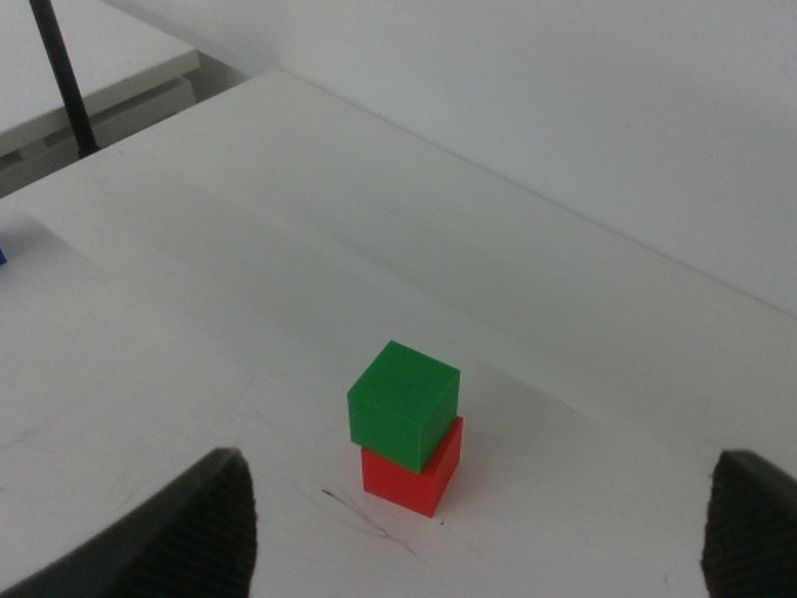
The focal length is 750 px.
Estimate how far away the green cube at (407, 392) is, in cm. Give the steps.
True span ≈ 6.4 cm
Edge pixels: (378, 452), (426, 356)
Span in the image = √((426 − 378)² + (452 − 356)²) = 107 px
Depth = focal length × true span ÷ span in the image = 750 × 6.4 ÷ 107 = 44.9 cm
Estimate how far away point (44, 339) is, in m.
0.579
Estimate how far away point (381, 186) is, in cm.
73.8
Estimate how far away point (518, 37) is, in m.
0.662
